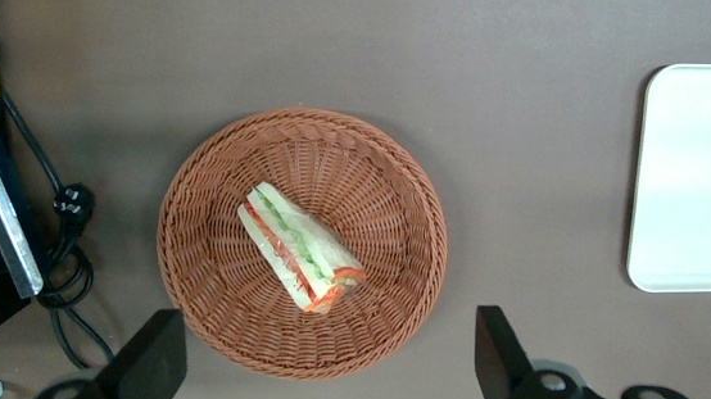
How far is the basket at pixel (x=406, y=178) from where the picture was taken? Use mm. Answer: ~500 mm
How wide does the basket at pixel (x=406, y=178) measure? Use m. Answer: ~0.294 m
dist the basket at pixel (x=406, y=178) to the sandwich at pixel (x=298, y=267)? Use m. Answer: ~0.135 m
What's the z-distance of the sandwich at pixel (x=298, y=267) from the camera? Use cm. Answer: ~45.6 cm
